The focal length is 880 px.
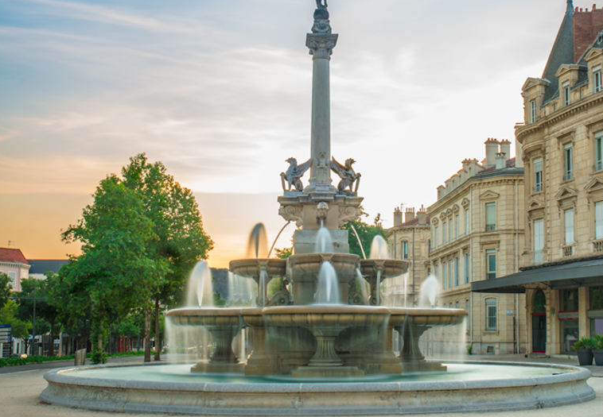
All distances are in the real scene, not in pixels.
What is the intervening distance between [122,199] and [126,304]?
17.1 feet

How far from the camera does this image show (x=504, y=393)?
14.5 m

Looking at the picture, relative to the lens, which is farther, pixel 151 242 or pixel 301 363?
pixel 151 242

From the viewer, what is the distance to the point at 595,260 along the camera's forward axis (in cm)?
4382

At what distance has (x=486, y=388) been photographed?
46.7ft

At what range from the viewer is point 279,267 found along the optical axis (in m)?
20.5

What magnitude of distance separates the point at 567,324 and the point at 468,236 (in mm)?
17709

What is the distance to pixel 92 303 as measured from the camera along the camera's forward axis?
42232 millimetres

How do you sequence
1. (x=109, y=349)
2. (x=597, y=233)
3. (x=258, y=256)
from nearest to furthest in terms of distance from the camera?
(x=258, y=256)
(x=597, y=233)
(x=109, y=349)

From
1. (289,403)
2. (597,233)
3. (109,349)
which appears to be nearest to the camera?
(289,403)

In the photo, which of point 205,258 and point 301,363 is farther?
point 205,258

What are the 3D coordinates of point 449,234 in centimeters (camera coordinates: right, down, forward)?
(1242, 221, 7365)

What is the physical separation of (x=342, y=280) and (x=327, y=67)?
5749 mm

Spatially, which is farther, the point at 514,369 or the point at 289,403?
the point at 514,369

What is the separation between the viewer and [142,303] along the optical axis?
43658 millimetres

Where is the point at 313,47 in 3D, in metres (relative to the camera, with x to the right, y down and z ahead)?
(0.29, -4.09, 22.02)

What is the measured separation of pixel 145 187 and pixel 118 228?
269 inches

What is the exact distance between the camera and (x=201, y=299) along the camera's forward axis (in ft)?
72.8

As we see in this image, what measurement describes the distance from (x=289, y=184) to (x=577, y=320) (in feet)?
102

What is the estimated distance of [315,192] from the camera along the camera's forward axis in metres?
21.2

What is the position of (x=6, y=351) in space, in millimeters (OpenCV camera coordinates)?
(-21981, 10657, 66505)

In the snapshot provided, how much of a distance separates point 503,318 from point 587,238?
1777cm

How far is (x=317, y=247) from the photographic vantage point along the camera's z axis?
2023 cm
